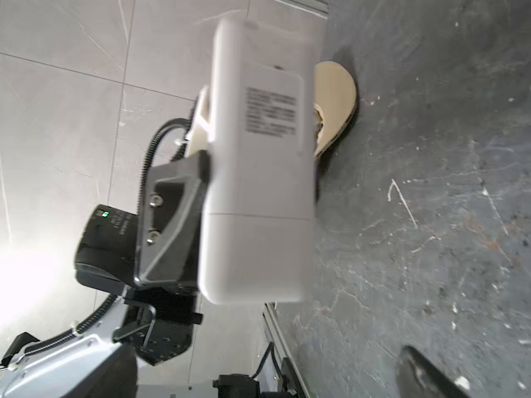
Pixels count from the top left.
1. You're looking through the wrist camera. How would you move to aim straight at the printed label at (272, 112), in cm? A rough figure will do.
right 0; up 6
2. Depth of the printed label at (272, 112) from the viewer, in cm? A rough figure will do. Number only.
14
